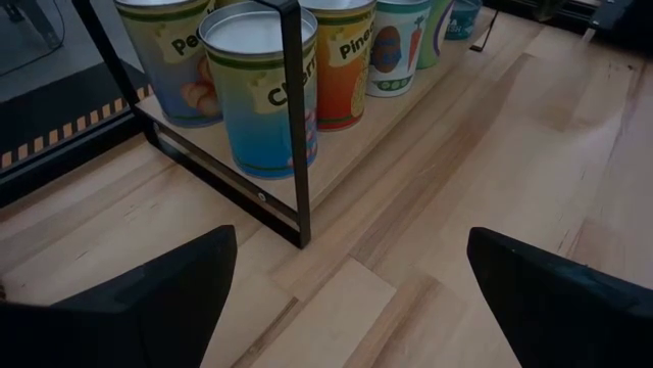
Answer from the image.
Estimate the left/right move needed to align the gripper with the blue can near (x=260, y=83). Report lengths in centimeters. A rough figure will do. Return JSON. Count right as positive. Answer: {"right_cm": -5}
With 4cm more along my pointing direction, would I still be short of the black frame bar near (x=293, y=112)? Return JSON. Answer: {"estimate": true}
Give the two-axis move, ignoring depth, that centers the gripper on the black frame bar near (x=293, y=112). Report lengths in centimeters. A rough figure will do. Return JSON. Positive means right and up. Answer: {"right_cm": -3, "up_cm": 3}
How far in the gripper's pointing direction does the blue can near (x=260, y=83) lie beyond the fingertips? Report lengths in centimeters. A rough figure will do. Return JSON. Answer: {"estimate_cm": 10}
The blue can near (x=260, y=83): how far above or below the gripper axis, as the wrist camera sees it? Report lengths in centimeters. A rough figure will do. Return JSON. Use signs: + is up. Answer: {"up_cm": 5}
